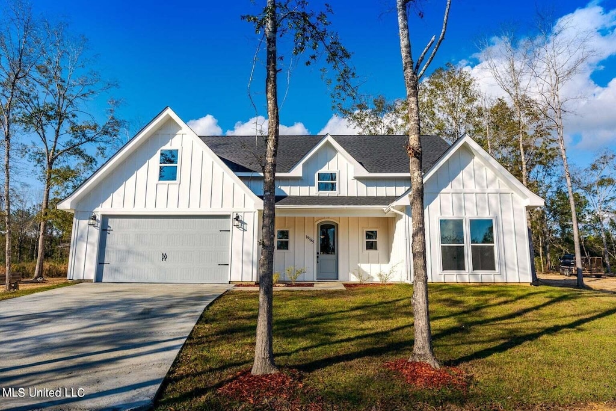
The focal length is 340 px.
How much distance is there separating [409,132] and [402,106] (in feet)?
84.2

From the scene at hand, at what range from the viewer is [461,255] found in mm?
11602

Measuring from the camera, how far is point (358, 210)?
41.7 ft

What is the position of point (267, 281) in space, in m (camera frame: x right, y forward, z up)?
(-0.52, 4.35, -0.96)

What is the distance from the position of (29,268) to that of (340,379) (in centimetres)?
2096

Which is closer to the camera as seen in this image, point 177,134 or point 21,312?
point 21,312

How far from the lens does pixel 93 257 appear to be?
11789mm

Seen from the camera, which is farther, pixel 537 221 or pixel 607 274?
pixel 537 221

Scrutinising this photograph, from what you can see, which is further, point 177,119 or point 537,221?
point 537,221

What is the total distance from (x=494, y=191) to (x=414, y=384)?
9571 millimetres

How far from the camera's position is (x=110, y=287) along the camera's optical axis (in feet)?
35.1

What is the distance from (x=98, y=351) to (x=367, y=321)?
4795mm

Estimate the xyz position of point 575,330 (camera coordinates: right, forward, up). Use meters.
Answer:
(5.19, 6.66, -2.42)

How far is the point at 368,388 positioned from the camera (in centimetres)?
415

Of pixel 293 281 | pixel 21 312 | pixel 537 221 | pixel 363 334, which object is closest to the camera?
pixel 363 334

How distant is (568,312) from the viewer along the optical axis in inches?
312

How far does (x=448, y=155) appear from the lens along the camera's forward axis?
11.9m

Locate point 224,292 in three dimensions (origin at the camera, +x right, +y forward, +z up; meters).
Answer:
(-2.36, 9.71, -2.47)

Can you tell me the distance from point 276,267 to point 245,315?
6.32 meters

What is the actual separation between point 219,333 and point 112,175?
886 centimetres

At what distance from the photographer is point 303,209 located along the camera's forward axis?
12641 millimetres

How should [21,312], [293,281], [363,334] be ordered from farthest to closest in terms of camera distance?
[293,281]
[21,312]
[363,334]

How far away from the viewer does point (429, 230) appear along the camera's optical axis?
1168cm
